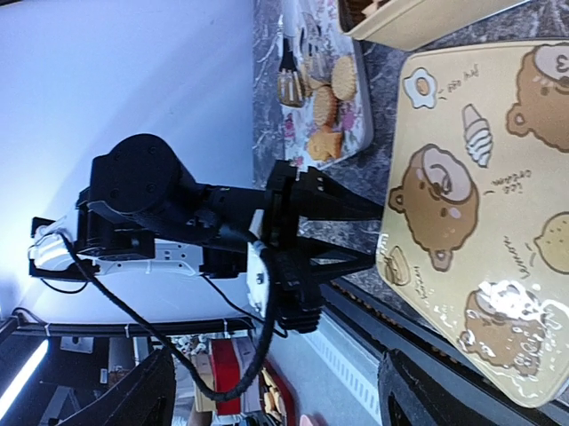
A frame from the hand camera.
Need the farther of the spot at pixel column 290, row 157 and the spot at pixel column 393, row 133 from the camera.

spot at pixel column 290, row 157

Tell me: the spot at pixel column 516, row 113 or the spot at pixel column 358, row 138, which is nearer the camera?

spot at pixel column 516, row 113

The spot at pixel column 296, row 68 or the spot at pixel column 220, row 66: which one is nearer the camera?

spot at pixel column 296, row 68

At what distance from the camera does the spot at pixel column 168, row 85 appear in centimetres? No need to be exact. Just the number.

73

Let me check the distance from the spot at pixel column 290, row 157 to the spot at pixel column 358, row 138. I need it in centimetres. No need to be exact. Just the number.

22

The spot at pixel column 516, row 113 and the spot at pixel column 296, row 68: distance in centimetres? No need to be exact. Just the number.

31

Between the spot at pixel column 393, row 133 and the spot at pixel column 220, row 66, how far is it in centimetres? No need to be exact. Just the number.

67

